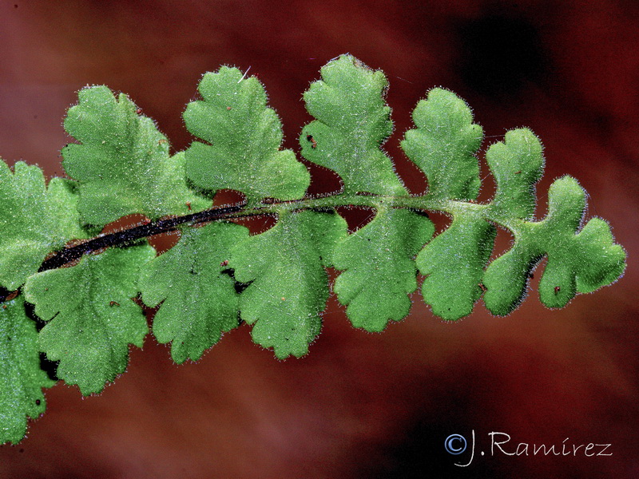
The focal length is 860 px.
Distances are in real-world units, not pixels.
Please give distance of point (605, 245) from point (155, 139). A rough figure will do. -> 2 cm.
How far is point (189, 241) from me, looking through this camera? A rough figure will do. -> 4 cm.
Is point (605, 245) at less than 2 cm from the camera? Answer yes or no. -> No.
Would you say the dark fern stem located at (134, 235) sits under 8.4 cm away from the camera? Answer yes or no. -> Yes.
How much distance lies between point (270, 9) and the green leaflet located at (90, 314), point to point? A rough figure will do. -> 2 cm.
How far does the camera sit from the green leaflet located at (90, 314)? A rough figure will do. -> 4 cm.
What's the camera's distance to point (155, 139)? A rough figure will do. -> 4 cm.
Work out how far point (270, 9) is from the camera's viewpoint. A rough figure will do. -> 5 cm.
